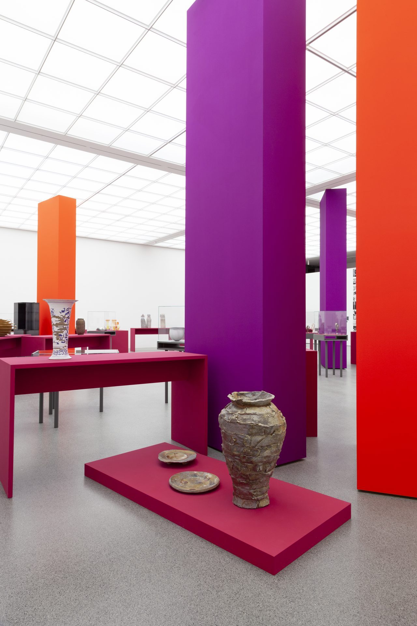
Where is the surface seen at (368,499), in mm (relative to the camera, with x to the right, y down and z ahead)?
(858, 999, 2170)

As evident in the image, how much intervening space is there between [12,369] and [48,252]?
19.2ft

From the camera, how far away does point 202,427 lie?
2.88 metres

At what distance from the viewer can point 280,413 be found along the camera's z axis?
1902 millimetres

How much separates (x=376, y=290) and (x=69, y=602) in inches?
78.5

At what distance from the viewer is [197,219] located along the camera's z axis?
316 cm

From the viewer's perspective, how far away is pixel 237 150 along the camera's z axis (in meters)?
2.78

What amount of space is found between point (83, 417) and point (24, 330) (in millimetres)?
2713

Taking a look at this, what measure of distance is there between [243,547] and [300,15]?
3299 mm

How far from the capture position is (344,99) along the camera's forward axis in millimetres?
5086

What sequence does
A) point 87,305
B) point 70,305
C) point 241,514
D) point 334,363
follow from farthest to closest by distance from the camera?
point 87,305 → point 334,363 → point 70,305 → point 241,514

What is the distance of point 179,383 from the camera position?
316 centimetres

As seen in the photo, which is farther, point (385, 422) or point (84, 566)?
point (385, 422)

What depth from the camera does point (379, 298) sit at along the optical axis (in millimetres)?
2254

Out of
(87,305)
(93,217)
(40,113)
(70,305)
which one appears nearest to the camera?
(70,305)

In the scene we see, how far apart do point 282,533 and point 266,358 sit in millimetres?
1137

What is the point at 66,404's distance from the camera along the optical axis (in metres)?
4.66

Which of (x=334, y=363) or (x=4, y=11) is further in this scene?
(x=334, y=363)

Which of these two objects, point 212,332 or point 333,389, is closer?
point 212,332

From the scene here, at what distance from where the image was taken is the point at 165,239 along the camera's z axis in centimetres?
1296

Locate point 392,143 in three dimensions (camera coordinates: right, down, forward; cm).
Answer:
(101, -93, 222)

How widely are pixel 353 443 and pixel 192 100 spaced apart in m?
3.03

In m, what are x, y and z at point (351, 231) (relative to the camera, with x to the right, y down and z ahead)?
(4.08, -2.34, 11.55)
